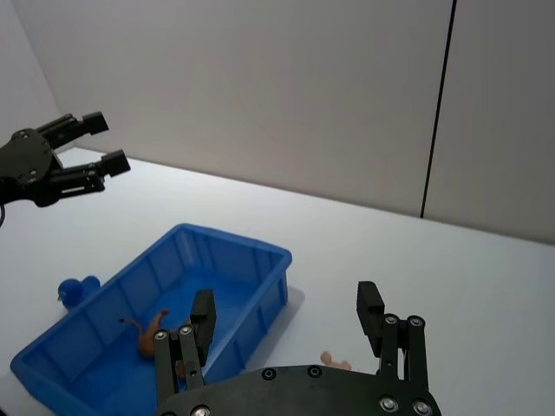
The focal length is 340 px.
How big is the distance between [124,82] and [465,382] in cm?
80.5

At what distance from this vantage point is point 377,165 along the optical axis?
551 mm

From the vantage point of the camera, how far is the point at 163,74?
683mm

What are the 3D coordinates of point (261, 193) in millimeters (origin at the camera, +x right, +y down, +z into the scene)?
(-28, -28, 660)

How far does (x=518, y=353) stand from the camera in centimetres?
34.7

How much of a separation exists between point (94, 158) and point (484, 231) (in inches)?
35.43

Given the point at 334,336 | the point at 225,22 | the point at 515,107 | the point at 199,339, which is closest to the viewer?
the point at 199,339

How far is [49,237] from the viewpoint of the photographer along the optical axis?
617 mm

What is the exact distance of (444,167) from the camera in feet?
1.628

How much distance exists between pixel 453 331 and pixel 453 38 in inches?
13.54

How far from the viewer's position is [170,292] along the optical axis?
0.462m

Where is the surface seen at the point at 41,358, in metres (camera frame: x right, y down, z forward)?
(-0.227, 0.145, 0.327)

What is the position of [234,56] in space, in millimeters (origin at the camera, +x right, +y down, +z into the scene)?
(-70, -259, 581)

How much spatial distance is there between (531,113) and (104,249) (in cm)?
64.6

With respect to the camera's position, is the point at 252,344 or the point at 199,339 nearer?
the point at 199,339

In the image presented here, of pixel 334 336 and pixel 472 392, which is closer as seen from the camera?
pixel 472 392

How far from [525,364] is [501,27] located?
1.184ft

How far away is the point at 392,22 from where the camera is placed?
17.04 inches

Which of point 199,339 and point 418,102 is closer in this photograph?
point 199,339

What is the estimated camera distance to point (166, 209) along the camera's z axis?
659mm

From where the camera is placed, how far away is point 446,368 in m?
0.341

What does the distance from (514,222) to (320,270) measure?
0.947ft

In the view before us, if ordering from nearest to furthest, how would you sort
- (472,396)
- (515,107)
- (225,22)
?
(472,396), (515,107), (225,22)
